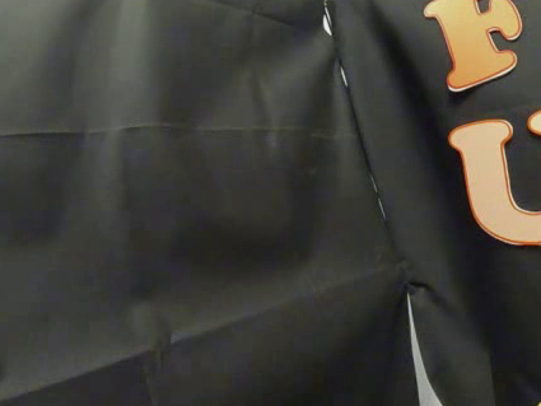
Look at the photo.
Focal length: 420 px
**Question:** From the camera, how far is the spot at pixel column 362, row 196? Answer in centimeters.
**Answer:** 102 centimeters.

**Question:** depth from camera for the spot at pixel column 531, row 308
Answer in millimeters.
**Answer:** Looks like 746 millimeters.

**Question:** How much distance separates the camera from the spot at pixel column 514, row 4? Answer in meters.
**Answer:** 0.71 meters.

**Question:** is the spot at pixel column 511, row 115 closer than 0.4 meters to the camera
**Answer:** No

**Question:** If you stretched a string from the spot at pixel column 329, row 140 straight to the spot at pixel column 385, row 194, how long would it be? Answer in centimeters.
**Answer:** Around 22 centimeters, point to point.

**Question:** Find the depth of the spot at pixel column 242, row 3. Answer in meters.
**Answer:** Its depth is about 0.90 meters.

